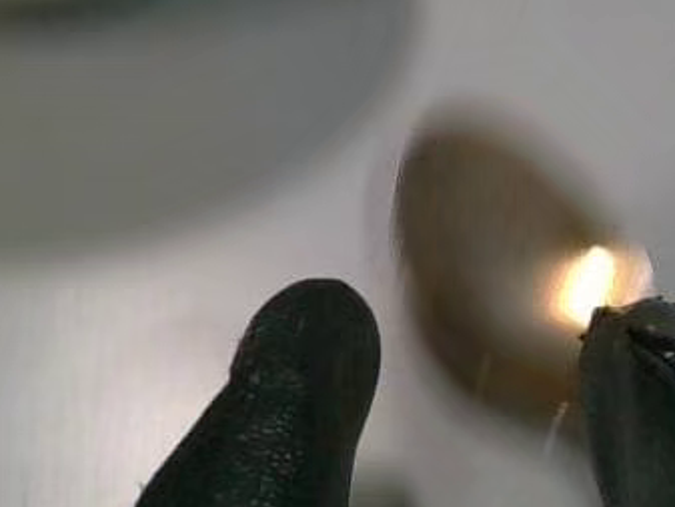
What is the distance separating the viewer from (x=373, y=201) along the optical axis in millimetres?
162

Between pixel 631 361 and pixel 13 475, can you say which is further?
pixel 13 475

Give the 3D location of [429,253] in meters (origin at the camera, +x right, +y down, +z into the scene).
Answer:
(0.018, 0.000, 0.153)

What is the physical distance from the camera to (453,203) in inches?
6.31

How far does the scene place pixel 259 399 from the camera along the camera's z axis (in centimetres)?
7.3

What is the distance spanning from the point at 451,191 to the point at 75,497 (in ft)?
0.29

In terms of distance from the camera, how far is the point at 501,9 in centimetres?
20.0

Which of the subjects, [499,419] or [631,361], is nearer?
[631,361]

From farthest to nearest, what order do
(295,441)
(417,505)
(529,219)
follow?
(529,219) > (417,505) > (295,441)

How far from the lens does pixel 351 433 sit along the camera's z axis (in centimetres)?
8.1

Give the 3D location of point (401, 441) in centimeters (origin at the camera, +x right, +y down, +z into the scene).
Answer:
(1.1, 3.1, 13.2)

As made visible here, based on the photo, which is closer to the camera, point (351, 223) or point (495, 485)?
point (495, 485)

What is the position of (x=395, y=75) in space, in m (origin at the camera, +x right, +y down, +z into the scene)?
(0.013, -0.040, 0.185)

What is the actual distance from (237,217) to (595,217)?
7.1 centimetres

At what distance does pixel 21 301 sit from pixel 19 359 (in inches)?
0.47

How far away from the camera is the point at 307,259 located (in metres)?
0.16

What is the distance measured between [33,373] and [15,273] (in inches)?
0.87

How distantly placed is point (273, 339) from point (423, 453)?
0.06 metres

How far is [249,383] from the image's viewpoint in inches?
2.96

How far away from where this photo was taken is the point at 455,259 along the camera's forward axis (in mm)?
152

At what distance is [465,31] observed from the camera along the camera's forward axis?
195mm

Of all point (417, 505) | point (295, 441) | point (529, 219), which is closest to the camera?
point (295, 441)

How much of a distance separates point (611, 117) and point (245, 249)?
0.278 feet
